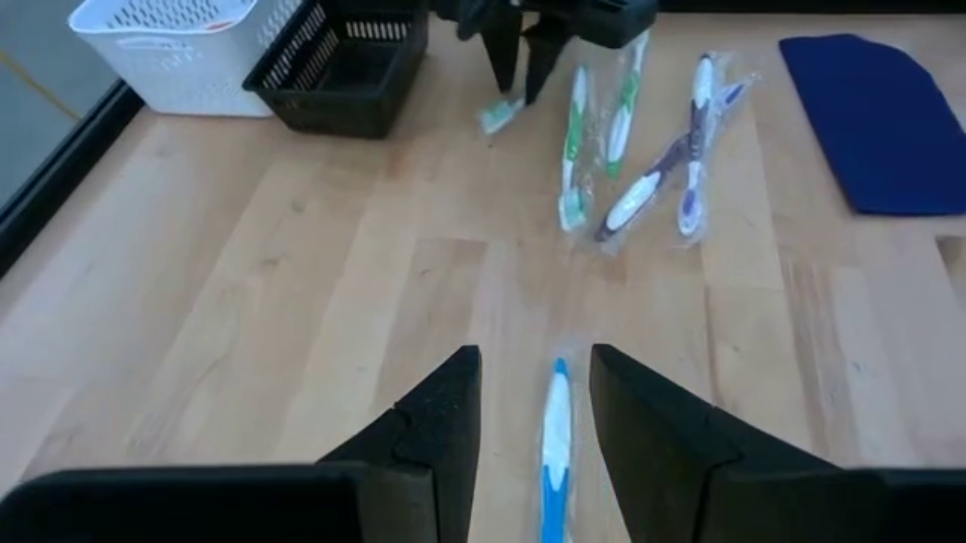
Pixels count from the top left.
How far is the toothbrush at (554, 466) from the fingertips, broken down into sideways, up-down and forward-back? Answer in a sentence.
To land the fingertips on the toothbrush at (554, 466), translate the gripper 2.4 cm to the right, 12.1 cm down and 10.4 cm forward.

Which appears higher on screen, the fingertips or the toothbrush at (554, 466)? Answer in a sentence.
In the image, the fingertips appear higher than the toothbrush at (554, 466).

